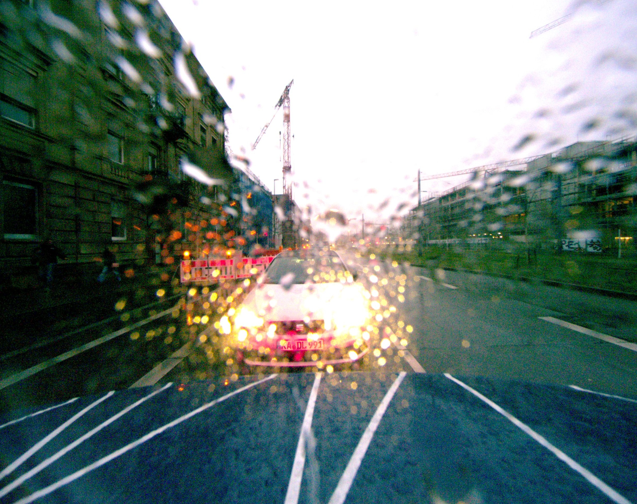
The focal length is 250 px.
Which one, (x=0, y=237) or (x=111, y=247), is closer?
(x=0, y=237)

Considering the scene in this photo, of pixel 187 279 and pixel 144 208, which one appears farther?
pixel 144 208

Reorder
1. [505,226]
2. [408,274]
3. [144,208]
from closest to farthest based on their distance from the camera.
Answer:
[408,274]
[144,208]
[505,226]

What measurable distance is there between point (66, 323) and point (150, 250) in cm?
1011

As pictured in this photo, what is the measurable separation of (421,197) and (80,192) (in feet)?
89.6

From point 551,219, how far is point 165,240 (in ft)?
219

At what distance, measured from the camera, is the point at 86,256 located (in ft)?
32.6

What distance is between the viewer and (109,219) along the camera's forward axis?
11112 millimetres

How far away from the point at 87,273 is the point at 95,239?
4.70 ft

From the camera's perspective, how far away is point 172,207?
50.8 feet

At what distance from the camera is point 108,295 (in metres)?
8.12

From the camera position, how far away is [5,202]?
7720mm

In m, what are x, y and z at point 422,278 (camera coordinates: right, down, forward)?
(4.55, 1.15, 10.87)

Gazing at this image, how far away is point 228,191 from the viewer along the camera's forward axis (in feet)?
82.5

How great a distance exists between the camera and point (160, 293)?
29.6 feet

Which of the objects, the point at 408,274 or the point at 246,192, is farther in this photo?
the point at 246,192

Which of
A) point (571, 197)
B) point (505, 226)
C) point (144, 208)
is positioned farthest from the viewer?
point (505, 226)

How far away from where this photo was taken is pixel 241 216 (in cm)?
2429

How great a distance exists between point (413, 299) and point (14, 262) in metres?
12.1

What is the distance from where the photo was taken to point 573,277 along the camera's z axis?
10.5m

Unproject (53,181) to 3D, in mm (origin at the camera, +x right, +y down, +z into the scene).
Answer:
(-9308, -2488, 8767)

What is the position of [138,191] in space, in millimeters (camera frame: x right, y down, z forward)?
(-9044, -3047, 12522)

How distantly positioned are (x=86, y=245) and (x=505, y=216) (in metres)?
78.8
